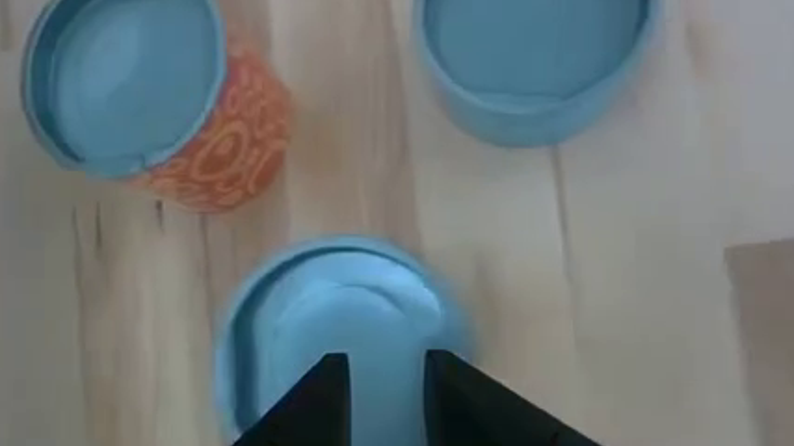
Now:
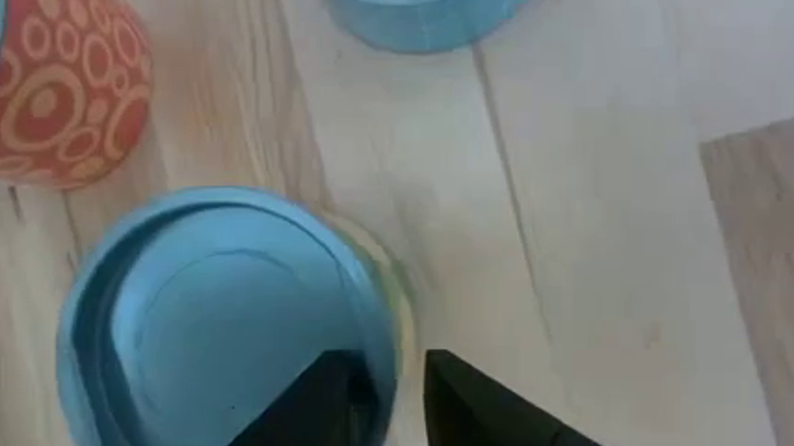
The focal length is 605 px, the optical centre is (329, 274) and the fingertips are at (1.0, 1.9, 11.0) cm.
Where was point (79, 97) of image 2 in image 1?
[245, 144]
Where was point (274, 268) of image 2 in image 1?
[383, 301]
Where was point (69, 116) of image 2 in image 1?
[235, 157]
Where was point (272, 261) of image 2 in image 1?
[382, 295]
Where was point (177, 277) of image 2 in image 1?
[310, 301]
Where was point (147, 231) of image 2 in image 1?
[294, 263]
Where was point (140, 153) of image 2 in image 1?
[271, 190]
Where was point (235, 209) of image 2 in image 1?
[363, 253]
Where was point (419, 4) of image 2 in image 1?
[518, 114]
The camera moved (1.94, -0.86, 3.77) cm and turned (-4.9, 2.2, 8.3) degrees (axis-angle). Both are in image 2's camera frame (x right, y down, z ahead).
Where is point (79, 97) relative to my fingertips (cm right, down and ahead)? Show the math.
In image 1: (245, 144)
Lens distortion: small
With the camera's turn undone = (245, 144) rotated by (4.9, -2.2, -8.3) degrees = (197, 104)
Shift in x = 197 - 79 = 118 px
Pixels from centre = 197 - 329 = -132 px
Depth = (focal length * move right - pixels from centre * move ahead) / shift = (605 * 1.94 - (-132) * 3.77) / 118 = (1173.7 - (-497.64)) / 118 = 1671.34 / 118 = 14.2 cm
Right of the camera = (x - centre x) * depth / focal length = (79 - 329) * 14.2 / 605 = -5.9 cm
Down from the camera = (y - centre y) * depth / focal length = (97 - 274) * 14.2 / 605 = -4.2 cm
From the fingertips = (right, down, depth) - fingertips = (-5.9, -4.2, 14.2) - (1.0, 1.9, 11.0) = (-6.9, -6.1, 3.2) cm
Would the fingertips close on that exact spot? no
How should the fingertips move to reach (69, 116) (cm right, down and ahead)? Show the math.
In image 1: (235, 157)
Lens distortion: small
With the camera's turn undone = (235, 157) rotated by (4.9, -2.2, -8.3) degrees = (189, 118)
Shift in x = 189 - 69 = 120 px
Pixels from centre = 189 - 329 = -140 px
Depth = (focal length * move right - pixels from centre * move ahead) / shift = (605 * 1.94 - (-140) * 3.77) / 120 = (1173.7 - (-527.8)) / 120 = 1701.5 / 120 = 14.2 cm
Right of the camera = (x - centre x) * depth / focal length = (69 - 329) * 14.2 / 605 = -6.1 cm
Down from the camera = (y - centre y) * depth / focal length = (116 - 274) * 14.2 / 605 = -3.7 cm
From the fingertips = (right, down, depth) - fingertips = (-6.1, -3.7, 14.2) - (1.0, 1.9, 11.0) = (-7.1, -5.6, 3.2) cm
Would the fingertips close on that exact spot? no
